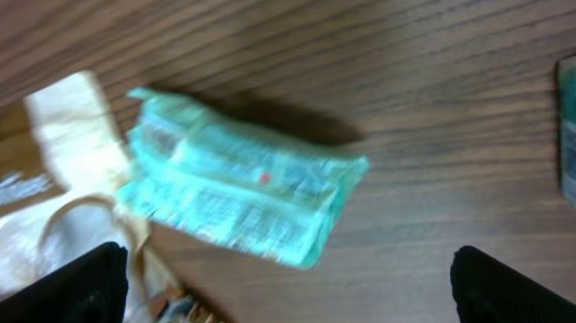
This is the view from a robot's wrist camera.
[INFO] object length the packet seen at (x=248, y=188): 11.7 centimetres
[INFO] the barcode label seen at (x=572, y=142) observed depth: 16.3 centimetres
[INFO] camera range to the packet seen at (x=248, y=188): 18.4 centimetres
